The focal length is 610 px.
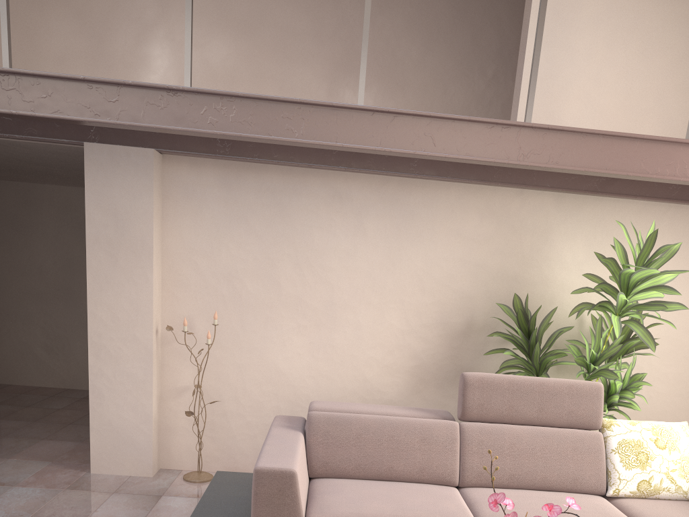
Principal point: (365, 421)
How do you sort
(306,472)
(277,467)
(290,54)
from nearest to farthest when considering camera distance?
1. (277,467)
2. (306,472)
3. (290,54)

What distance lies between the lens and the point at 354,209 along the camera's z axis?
12.7 feet

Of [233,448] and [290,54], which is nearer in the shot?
[233,448]

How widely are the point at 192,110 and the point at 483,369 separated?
234cm

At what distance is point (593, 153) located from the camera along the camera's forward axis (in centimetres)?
320

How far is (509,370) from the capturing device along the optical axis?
417 centimetres

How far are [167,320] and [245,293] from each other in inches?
21.3

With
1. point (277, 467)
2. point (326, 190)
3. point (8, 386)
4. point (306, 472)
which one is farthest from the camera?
point (8, 386)

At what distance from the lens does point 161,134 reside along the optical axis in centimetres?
371

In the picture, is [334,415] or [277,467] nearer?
[277,467]

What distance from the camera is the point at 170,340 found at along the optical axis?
4.01 metres

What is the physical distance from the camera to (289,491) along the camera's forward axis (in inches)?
101

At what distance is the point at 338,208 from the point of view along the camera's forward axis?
3.87m

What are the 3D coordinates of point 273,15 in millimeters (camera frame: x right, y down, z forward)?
(-782, -3466, 5204)

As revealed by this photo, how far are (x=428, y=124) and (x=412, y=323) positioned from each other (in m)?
1.28

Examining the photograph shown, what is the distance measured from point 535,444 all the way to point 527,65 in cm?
243

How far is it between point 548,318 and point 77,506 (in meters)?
3.00

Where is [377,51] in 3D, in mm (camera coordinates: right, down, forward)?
(110, -3220, 5310)

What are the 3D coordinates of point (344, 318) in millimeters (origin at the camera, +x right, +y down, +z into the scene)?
(-134, -684, 4034)

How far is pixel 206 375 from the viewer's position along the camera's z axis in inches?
160

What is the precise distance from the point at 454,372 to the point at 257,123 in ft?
6.44

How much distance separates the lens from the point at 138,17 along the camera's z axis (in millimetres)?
5159

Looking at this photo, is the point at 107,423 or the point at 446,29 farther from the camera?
the point at 446,29
